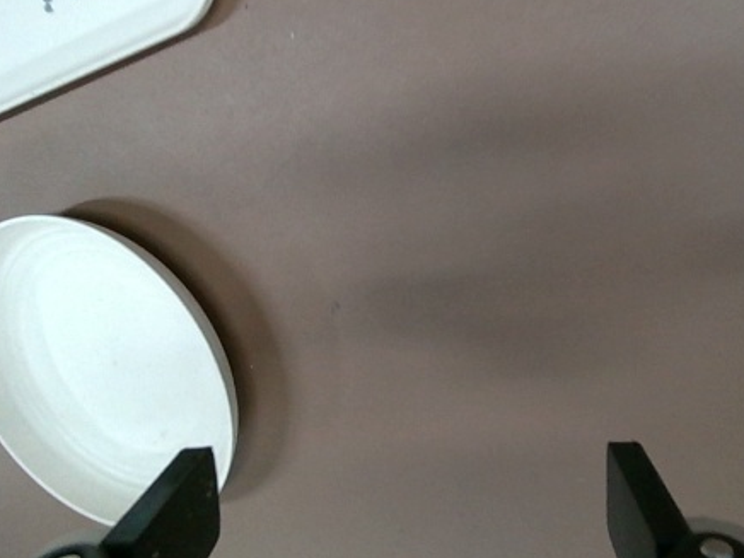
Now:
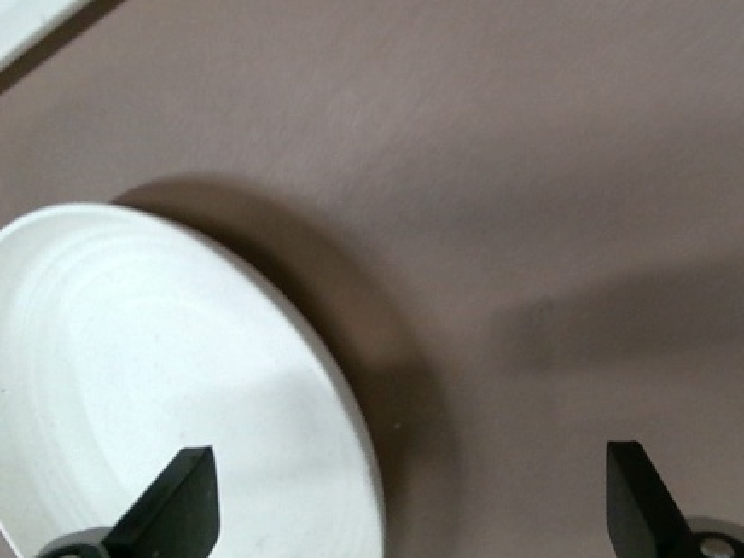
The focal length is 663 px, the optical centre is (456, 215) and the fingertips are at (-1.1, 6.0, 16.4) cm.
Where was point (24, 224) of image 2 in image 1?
[4, 226]
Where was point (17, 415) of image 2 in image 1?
out of view
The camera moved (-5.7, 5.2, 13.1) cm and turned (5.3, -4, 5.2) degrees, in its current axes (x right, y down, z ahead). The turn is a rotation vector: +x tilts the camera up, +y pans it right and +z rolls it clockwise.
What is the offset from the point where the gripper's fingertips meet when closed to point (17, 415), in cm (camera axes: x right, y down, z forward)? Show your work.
In image 1: out of view, so can't triangulate
Depth ≈ 27.9 cm
Right of the camera ≈ -18.7 cm
Down from the camera ≈ 8.5 cm
From the fingertips = (right, down, depth) − fingertips = (-18.7, 8.5, 27.9) − (-1.1, 6.0, 16.4) = (-17.6, 2.5, 11.5) cm
Between the fingers? no
